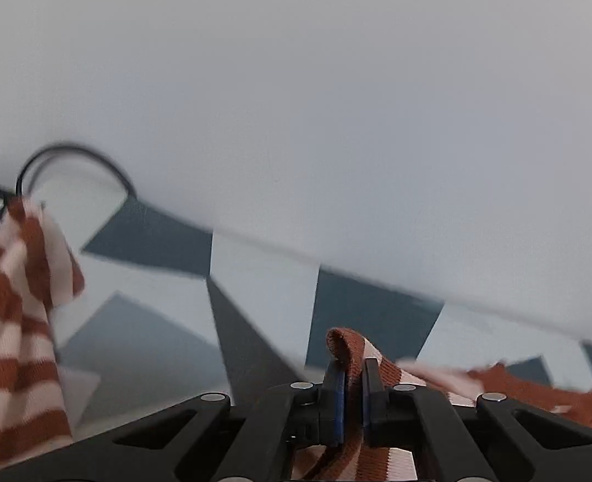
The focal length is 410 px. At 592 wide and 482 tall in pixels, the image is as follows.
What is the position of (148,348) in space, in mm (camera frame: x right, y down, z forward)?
(-89, 61, 225)

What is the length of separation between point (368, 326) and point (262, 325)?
79mm

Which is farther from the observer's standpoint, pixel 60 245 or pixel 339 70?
pixel 339 70

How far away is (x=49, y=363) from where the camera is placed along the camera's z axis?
166mm

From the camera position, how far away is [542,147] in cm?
27.9

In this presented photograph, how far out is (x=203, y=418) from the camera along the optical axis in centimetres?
8.4

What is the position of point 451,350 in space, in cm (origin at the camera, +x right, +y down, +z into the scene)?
(11.6, 8.2, 28.4)

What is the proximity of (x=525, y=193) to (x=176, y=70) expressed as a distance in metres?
0.30

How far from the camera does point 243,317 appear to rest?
0.27 meters

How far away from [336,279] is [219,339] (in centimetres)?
12.4

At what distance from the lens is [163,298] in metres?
0.27

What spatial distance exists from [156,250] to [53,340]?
4.60 inches

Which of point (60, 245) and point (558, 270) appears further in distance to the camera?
point (558, 270)

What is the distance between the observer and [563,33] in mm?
236

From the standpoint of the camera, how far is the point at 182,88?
1.015 feet

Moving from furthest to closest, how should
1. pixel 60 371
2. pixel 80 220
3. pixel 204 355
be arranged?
pixel 80 220
pixel 204 355
pixel 60 371

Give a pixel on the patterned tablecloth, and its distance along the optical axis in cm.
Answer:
(264, 292), 29.9 cm

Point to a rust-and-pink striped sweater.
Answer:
[544,391]

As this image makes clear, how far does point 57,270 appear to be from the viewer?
22.4 cm
